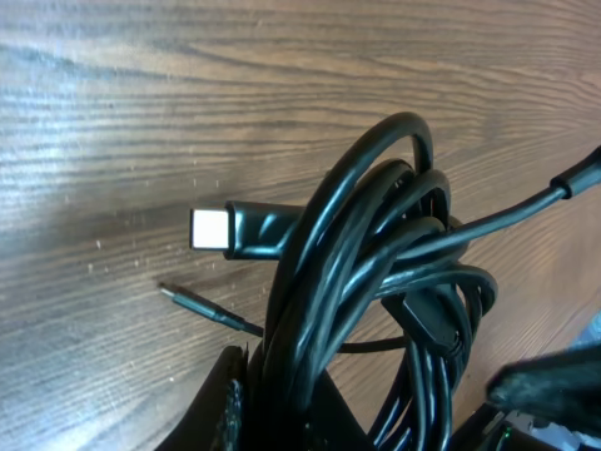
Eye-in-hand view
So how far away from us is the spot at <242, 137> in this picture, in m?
Roughly 0.214 m.
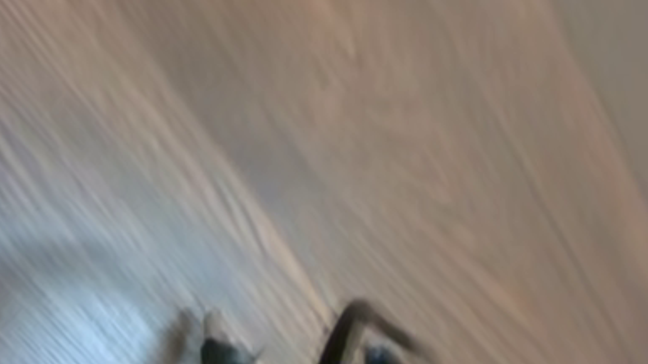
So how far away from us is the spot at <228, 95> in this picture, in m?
Roughly 0.275 m.
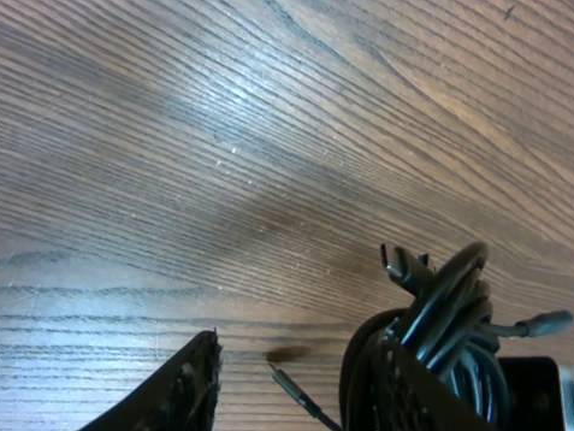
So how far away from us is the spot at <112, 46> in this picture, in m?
Roughly 0.182 m.
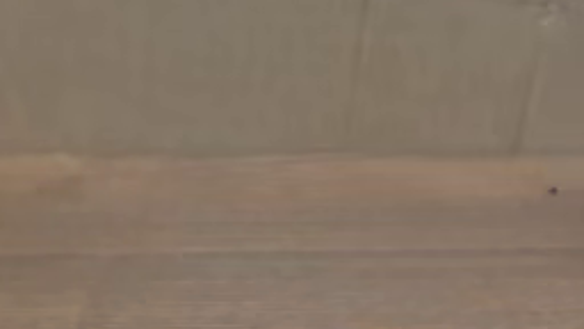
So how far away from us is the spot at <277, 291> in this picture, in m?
Roughly 0.438 m.
